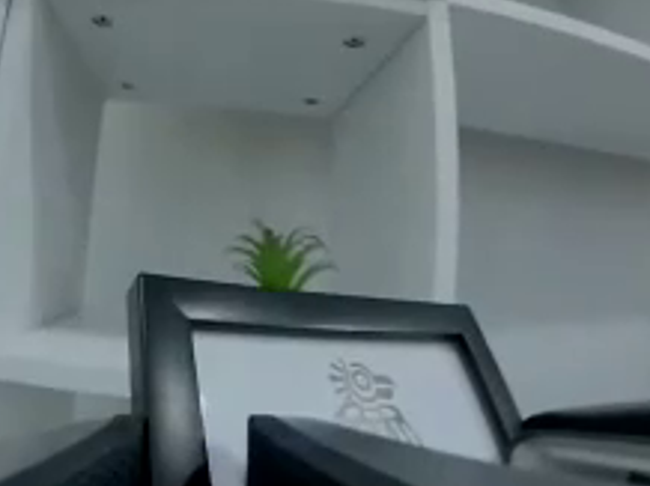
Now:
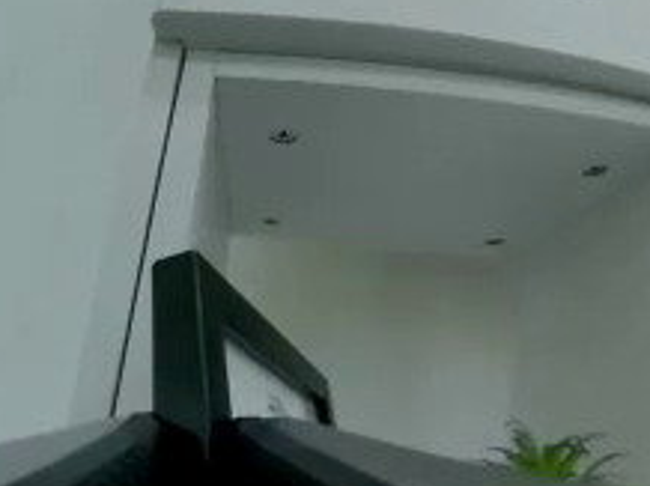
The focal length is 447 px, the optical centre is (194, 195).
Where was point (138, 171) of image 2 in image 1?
out of view
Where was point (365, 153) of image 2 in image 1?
[170, 31]
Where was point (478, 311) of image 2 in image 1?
[323, 163]
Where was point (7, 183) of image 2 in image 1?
out of view
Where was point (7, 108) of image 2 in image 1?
out of view
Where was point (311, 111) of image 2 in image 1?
[116, 3]
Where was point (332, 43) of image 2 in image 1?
out of view
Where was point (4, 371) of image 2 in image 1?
out of view
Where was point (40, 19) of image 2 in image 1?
out of view
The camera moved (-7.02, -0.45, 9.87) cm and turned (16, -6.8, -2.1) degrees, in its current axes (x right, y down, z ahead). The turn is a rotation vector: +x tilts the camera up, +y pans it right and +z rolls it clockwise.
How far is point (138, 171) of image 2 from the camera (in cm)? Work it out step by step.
In image 1: out of view, so can't triangulate
Estimated depth ≈ 18.3 cm
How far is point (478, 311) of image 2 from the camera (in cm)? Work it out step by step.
In image 1: (323, 163)
Lens distortion: too large to triangulate
Estimated depth ≈ 40.6 cm
